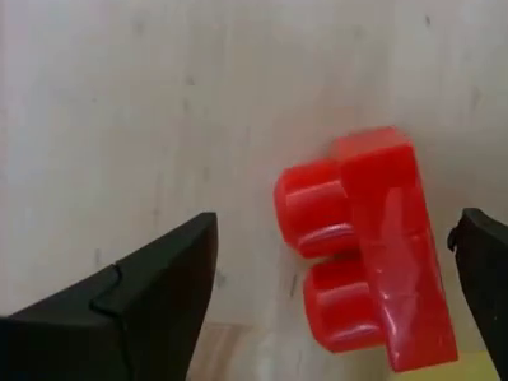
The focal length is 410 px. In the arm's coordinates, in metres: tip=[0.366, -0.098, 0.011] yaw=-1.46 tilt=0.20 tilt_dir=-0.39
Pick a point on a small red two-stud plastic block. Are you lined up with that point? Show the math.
Small red two-stud plastic block: pixel (350, 204)
Where the gripper would land: (334, 227)
Gap right in the picture ≈ 0.004 m
Gap up in the picture ≈ 0.008 m
Picture right, in the arm's axes = (cos(yaw), sin(yaw)) = (cos(-1.46), sin(-1.46)) = (0.111, -0.994)
Picture up, in the arm's axes = (-sin(yaw), cos(yaw)) = (0.994, 0.111)
Move = gap right × picture right + gap up × picture up = 0.004 × (0.111, -0.994) + 0.008 × (0.994, 0.111) = (0.008, -0.003) m
Target = tip + move = (0.366, -0.098) + (0.008, -0.003) = (0.374, -0.101) m
Length of the move = √(0.008² + (-0.003)²) = 0.009 m
Lined up (within 0.02 m)? 0.009 < 0.02, so yes
